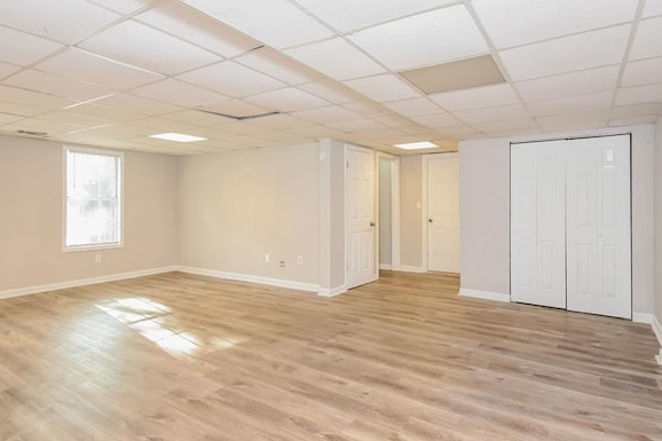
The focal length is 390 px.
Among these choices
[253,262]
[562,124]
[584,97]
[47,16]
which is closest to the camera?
[47,16]

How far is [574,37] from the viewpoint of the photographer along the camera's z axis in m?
2.16

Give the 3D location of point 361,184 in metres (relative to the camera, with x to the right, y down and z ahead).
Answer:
(0.52, -0.61, 6.64)

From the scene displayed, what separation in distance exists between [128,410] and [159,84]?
8.25 ft

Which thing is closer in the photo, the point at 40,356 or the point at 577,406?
the point at 577,406

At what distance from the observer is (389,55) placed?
7.99 feet

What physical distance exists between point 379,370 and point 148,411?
1747 millimetres

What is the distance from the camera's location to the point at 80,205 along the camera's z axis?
6797 mm

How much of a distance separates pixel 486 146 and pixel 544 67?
3.09m

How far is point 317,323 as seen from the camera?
459cm

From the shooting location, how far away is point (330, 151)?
588cm

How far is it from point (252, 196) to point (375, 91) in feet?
14.2

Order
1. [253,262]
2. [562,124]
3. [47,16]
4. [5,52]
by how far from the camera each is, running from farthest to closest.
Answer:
[253,262] > [562,124] > [5,52] > [47,16]

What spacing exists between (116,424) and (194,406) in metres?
0.47

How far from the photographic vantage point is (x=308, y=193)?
20.9 ft

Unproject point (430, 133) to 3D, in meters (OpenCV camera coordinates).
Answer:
(1.39, -1.22, 5.38)

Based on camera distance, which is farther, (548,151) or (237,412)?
(548,151)

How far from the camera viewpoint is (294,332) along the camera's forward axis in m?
4.25

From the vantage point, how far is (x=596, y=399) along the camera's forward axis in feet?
9.03

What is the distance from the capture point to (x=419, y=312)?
16.5ft

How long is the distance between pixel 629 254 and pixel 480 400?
3.32 meters

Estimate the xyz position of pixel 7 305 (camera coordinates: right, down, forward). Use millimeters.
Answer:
(-4477, 1171, 5439)

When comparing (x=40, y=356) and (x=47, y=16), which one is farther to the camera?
(x=40, y=356)
